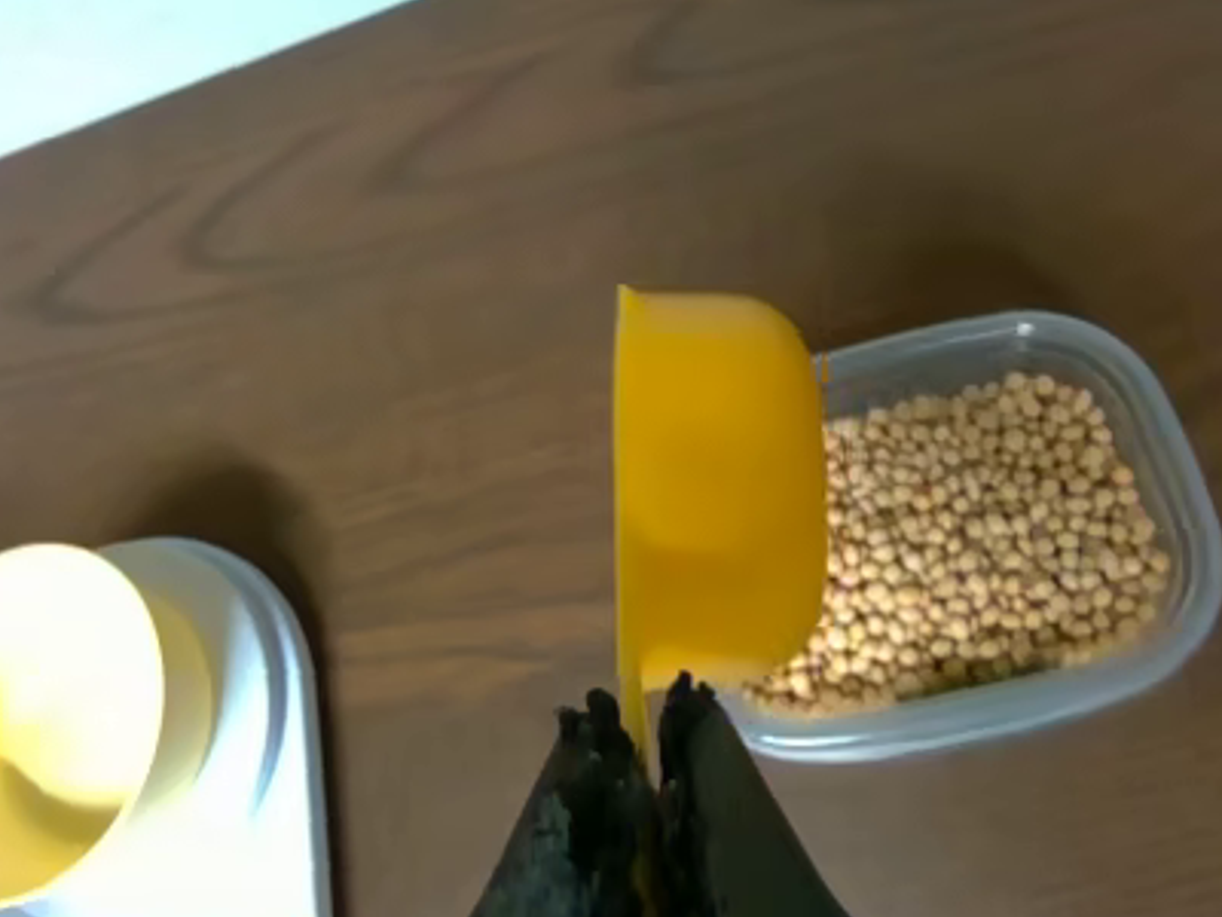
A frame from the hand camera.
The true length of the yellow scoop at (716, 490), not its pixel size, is 1.9 inches.
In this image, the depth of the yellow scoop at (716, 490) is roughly 4.2 inches.
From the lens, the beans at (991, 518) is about 12.0 inches away.
